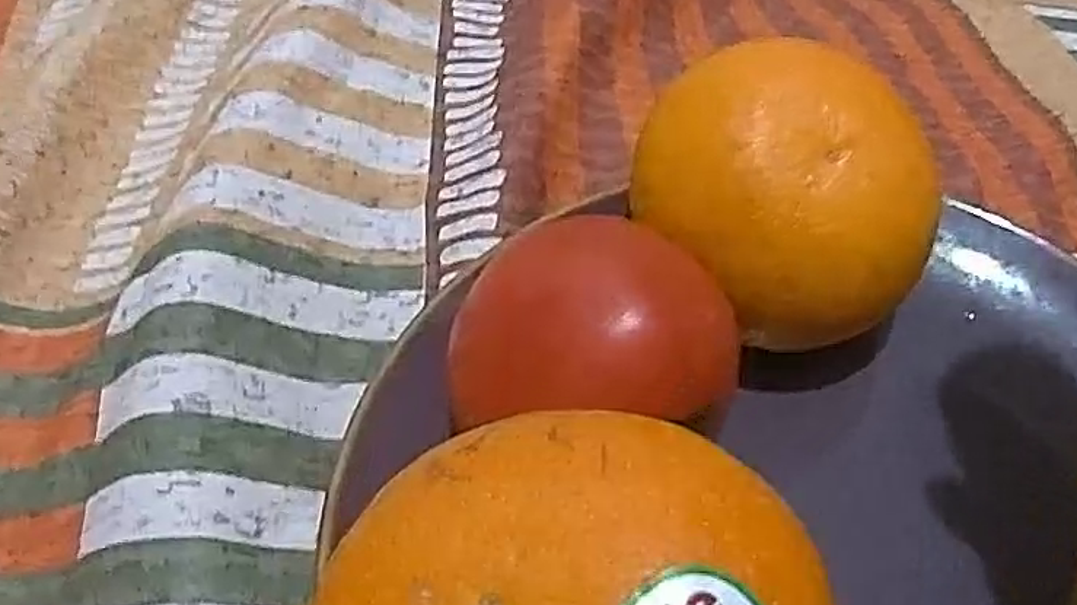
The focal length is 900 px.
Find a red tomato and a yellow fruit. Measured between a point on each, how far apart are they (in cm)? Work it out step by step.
Red tomato: pixel (583, 312), depth ≈ 13.7 cm
Yellow fruit: pixel (786, 161), depth ≈ 15.5 cm
Difference in the image plane ≈ 4.8 cm
Depth difference = 15.5 - 13.7 = 1.8 cm
Distance = √(difference in the image plane² + depth difference²) = √(4.8² + 1.8²) = 5.1 cm
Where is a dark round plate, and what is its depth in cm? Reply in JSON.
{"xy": [931, 451], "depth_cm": 17.4}
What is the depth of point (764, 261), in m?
0.16
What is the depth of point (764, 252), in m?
0.16
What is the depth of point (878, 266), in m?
0.16
